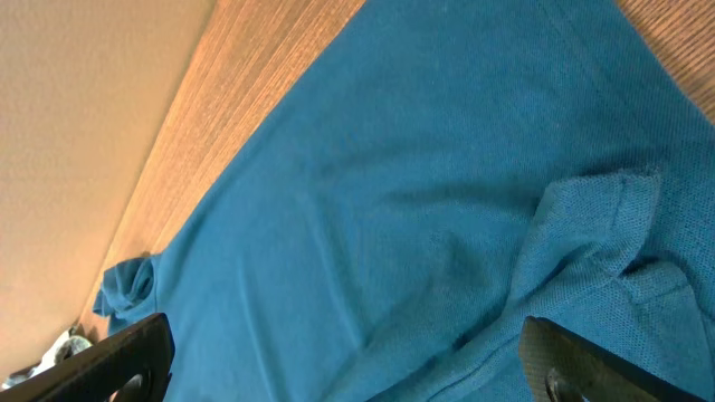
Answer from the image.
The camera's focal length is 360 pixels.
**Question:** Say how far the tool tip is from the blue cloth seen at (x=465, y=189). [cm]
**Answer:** Approximately 13 cm

